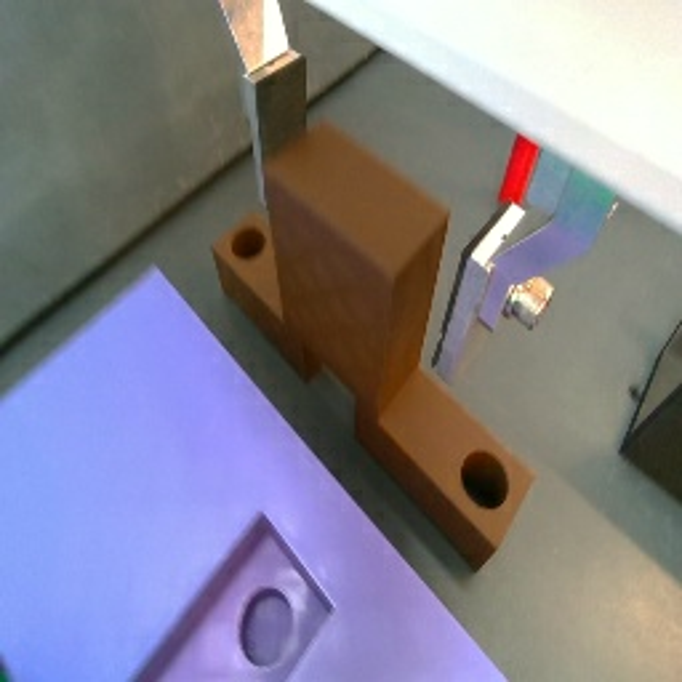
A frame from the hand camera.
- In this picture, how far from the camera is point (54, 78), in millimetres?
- about 235 millimetres
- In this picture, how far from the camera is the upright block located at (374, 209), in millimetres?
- about 137 millimetres
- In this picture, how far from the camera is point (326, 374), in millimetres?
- about 227 millimetres
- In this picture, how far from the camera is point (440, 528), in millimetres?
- about 185 millimetres
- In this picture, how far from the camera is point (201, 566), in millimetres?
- about 132 millimetres
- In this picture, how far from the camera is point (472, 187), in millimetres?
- about 291 millimetres
